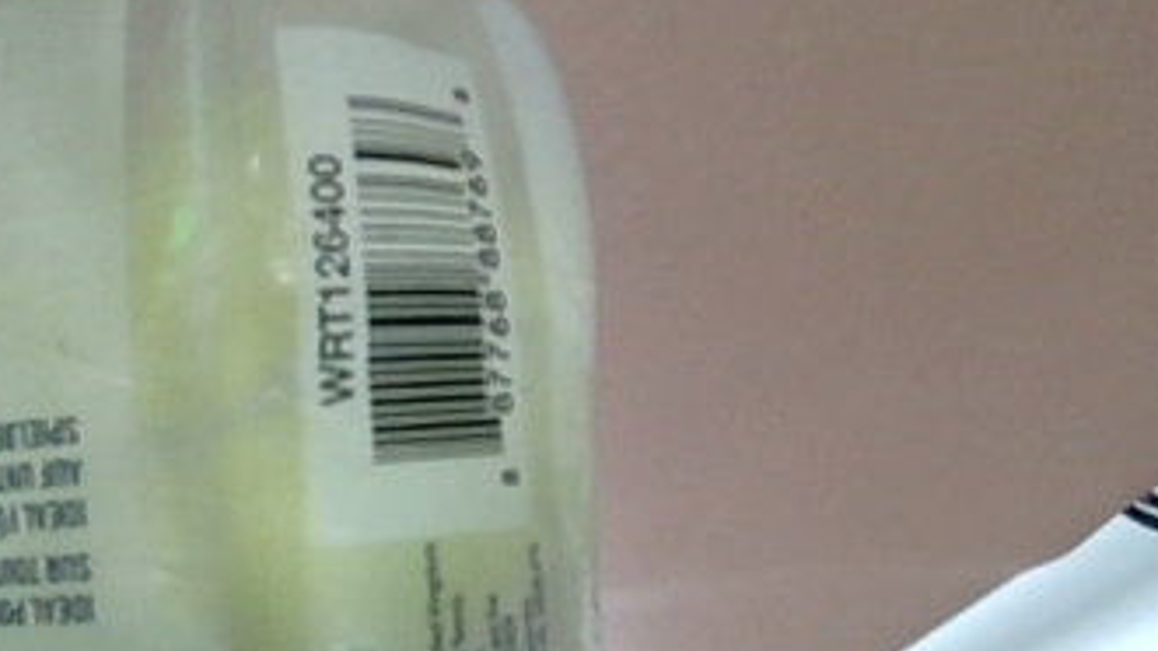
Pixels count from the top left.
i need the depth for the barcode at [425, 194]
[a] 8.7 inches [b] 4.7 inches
b
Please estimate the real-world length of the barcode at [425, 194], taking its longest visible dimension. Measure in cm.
3.1 centimetres
